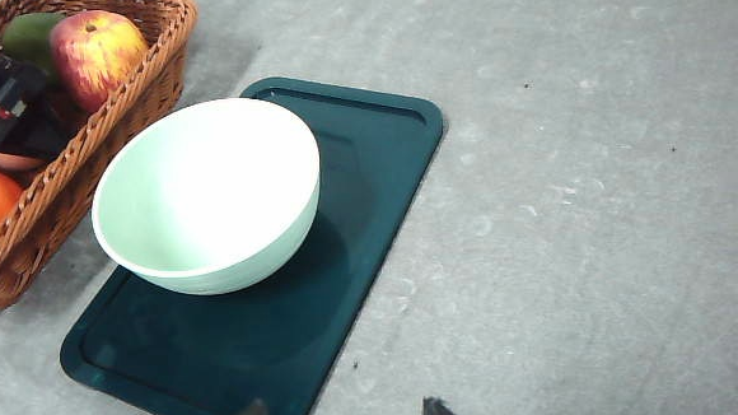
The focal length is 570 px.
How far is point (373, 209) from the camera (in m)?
0.369
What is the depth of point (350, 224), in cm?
36.6
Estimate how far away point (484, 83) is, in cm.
41.7
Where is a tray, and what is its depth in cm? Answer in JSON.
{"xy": [187, 359], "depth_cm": 33.5}
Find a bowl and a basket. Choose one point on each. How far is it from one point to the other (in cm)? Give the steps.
Bowl: pixel (205, 201), depth: about 37.0 cm
Basket: pixel (57, 195), depth: about 37.3 cm
Difference across the image: about 9.6 cm
Depth difference = 37.3 - 37.0 = 0.3 cm
Total distance = sqrt(difference across the image^2 + depth difference^2) = sqrt(9.6^2 + 0.3^2) = 9.6 cm
